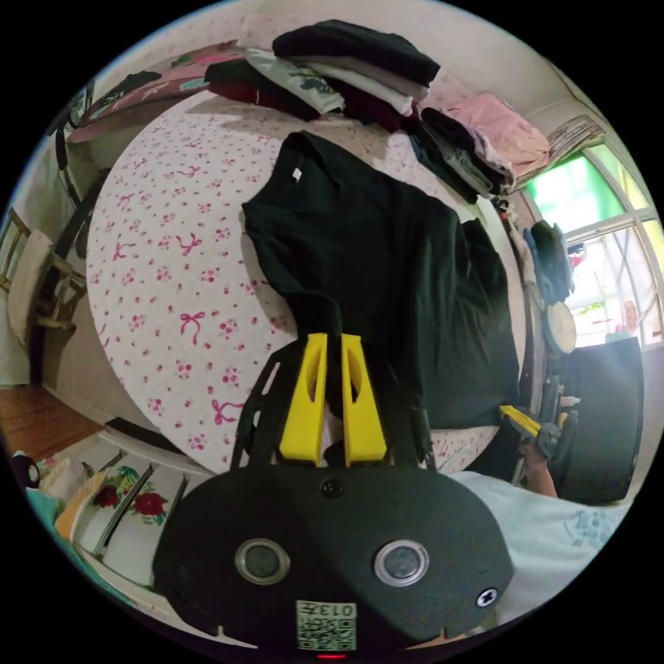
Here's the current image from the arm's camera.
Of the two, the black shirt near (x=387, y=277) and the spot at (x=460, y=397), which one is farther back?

The spot at (x=460, y=397)

